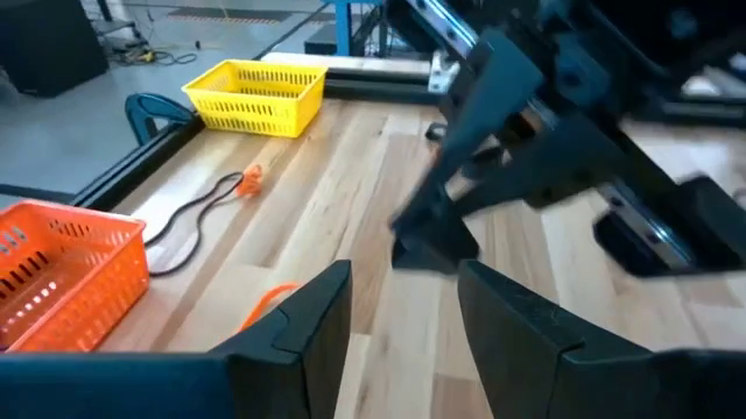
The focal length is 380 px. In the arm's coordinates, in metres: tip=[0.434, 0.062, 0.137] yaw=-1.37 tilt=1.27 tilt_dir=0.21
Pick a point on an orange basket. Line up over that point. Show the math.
Orange basket: at (74, 263)
Spot straight below the gripper: below the picture
Gap right in the picture ≈ -0.255 m
Gap up in the picture ≈ 0.136 m
Picture right, in the arm's axes = (cos(yaw), sin(yaw)) = (cos(-1.37), sin(-1.37)) = (0.199, -0.980)
Picture up, in the arm's axes = (-sin(yaw), cos(yaw)) = (0.980, 0.199)
Move = gap right · picture right + gap up · picture up = -0.255 · (0.199, -0.980) + 0.136 · (0.980, 0.199) = (0.083, 0.277) m
New position = tip + move = (0.434, 0.062) + (0.083, 0.277) = (0.517, 0.339) m
Length of the move = √(0.083² + 0.277²) = 0.289 m
Lined up before moving (within 0.02 m)? 0.289 ≥ 0.02, so no
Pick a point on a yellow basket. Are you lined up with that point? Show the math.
Yellow basket: at (254, 97)
Spot straight below the gripper: below the picture
Gap right in the picture ≈ -0.153 m
Gap up in the picture ≈ 0.350 m
Picture right, in the arm's axes = (cos(yaw), sin(yaw)) = (cos(-1.37), sin(-1.37)) = (0.199, -0.980)
Picture up, in the arm's axes = (-sin(yaw), cos(yaw)) = (0.980, 0.199)
Move = gap right · picture right + gap up · picture up = -0.153 · (0.199, -0.980) + 0.350 · (0.980, 0.199) = (0.313, 0.220) m
New position = tip + move = (0.434, 0.062) + (0.313, 0.220) = (0.747, 0.282) m
Length of the move = √(0.313² + 0.220²) = 0.383 m
Lined up (within 0.02 m)? 0.383 ≥ 0.02, so no
